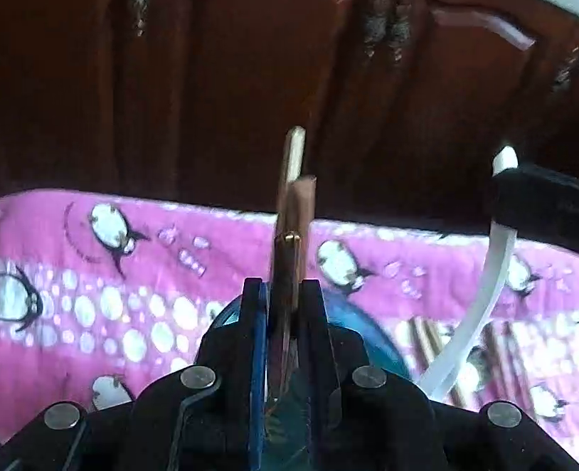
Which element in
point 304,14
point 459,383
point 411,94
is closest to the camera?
point 459,383

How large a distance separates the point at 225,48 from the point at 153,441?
0.718 metres

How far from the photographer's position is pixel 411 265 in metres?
0.384

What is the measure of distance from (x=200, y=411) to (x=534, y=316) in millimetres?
430

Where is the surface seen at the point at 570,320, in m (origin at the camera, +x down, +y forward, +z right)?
(0.102, 0.410, 0.310)

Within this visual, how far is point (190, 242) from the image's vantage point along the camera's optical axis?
1.149 ft

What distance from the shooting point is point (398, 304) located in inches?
15.11

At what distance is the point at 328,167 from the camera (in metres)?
0.903

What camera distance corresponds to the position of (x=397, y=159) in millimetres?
902

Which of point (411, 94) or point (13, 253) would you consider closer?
point (13, 253)

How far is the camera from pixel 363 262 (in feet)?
1.232

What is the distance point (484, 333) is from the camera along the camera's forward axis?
1.285 feet

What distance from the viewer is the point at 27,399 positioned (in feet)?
0.875

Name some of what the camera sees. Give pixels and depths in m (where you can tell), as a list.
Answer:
- pink penguin-print cloth (84, 294): 0.321 m
- teal round holder (377, 351)
- white spoon (476, 316): 0.150 m

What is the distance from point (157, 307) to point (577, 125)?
3.287 ft

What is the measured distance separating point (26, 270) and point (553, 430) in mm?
493

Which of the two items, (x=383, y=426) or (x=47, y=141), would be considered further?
(x=47, y=141)

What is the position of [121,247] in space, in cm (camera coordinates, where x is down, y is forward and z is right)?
(1.2, 33.7, -13.6)
